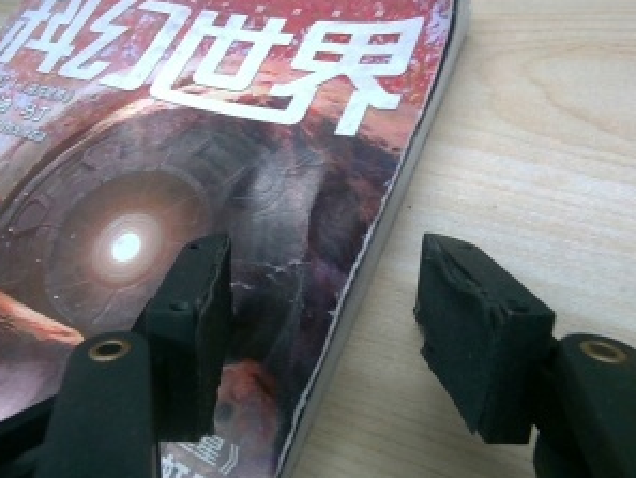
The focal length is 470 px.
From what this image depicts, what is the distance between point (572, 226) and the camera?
0.372ft

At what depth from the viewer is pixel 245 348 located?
10.3cm

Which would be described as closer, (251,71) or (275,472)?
(275,472)

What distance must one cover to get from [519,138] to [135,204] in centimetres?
10.6

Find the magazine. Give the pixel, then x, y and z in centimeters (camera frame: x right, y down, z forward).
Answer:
(153, 196), at (-4.6, -1.2, 12.8)

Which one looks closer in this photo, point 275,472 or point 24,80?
point 275,472

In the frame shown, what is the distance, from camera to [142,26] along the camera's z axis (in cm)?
16.0

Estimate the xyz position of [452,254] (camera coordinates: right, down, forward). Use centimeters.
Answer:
(2.3, 0.3, 8.3)

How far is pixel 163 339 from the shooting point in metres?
0.068

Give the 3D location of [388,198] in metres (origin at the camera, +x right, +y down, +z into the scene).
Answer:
(0.016, -0.009, 0.109)

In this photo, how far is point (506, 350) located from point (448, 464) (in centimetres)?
4.3

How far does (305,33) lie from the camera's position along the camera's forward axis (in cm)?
14.0

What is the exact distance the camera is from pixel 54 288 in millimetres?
122

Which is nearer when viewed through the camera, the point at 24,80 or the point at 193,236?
the point at 193,236

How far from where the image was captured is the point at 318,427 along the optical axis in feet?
0.342

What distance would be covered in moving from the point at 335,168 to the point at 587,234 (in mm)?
61

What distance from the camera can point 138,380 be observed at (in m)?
0.059

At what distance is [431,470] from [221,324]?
5.3 centimetres
